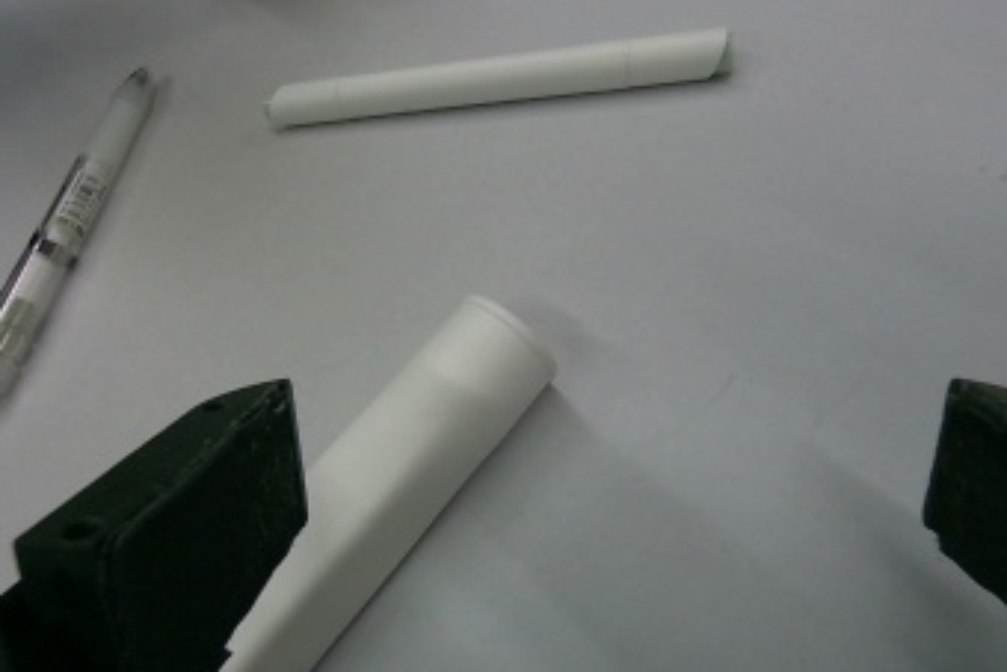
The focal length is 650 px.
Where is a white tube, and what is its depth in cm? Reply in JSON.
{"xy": [673, 57], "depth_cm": 17.4}
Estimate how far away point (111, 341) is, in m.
0.176
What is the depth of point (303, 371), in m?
0.156
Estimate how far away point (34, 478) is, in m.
0.156
